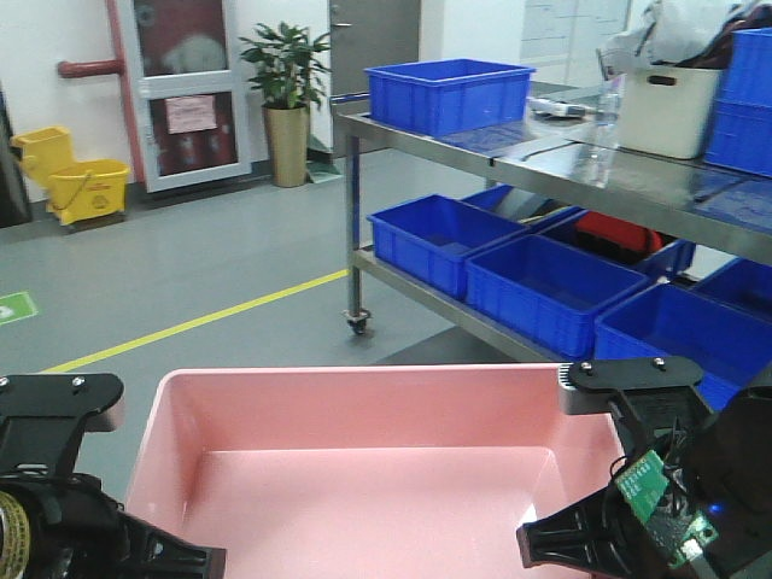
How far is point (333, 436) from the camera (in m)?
0.491
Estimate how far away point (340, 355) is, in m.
2.309
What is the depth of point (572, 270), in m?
1.887
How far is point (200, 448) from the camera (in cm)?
48.6
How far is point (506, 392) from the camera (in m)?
0.462
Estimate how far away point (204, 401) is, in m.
0.454
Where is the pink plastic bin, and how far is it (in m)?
(321, 472), 0.487 m
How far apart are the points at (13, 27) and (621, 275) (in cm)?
336.4
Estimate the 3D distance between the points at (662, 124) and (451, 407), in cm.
143.0
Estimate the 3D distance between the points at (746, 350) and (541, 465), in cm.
127.4
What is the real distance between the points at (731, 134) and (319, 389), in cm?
146.3
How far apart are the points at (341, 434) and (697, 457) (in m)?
0.293
